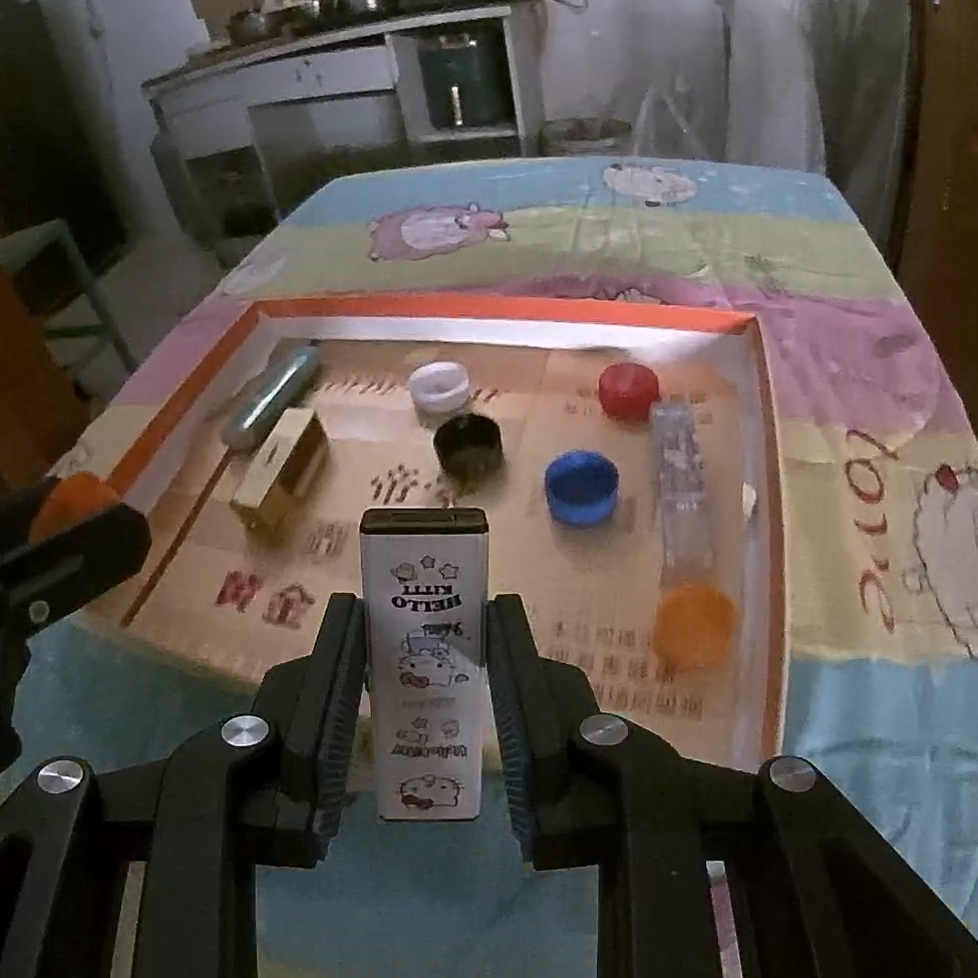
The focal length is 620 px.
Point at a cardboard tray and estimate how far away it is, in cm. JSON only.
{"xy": [761, 406], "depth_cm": 25.0}
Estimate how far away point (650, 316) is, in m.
0.30
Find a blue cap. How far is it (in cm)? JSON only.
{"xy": [582, 487], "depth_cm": 24.2}
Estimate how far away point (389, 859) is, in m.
0.17
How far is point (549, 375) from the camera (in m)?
0.32
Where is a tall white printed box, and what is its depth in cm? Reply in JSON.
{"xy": [424, 667], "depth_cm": 11.8}
